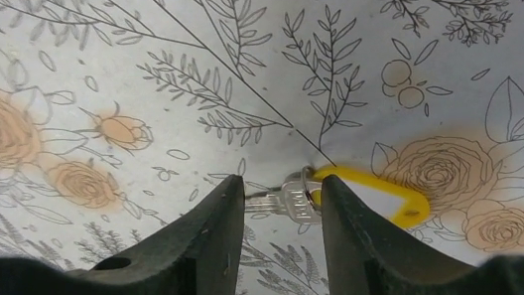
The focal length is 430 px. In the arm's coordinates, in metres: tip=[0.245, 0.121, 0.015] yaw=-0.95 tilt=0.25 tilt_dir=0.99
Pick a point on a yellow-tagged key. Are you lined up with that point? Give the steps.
Yellow-tagged key: at (407, 211)
Spot straight below the gripper: (284, 158)
Error right in the image ~ 0.049 m
Error up in the image ~ -0.023 m
Image right, in the arm's axes = (cos(yaw), sin(yaw)) = (cos(-0.95), sin(-0.95)) = (0.582, -0.813)
Image up, in the arm's axes = (-sin(yaw), cos(yaw)) = (0.813, 0.582)
Move = error right * image right + error up * image up = 0.049 * (0.582, -0.813) + (-0.023) * (0.813, 0.582) = (0.010, -0.053) m
Goal = tip + move = (0.245, 0.121) + (0.010, -0.053) = (0.255, 0.068) m
Length of the move = sqrt(0.010**2 + (-0.053)**2) = 0.054 m
Lined up (within 0.02 m)? 0.054 >= 0.02, so no
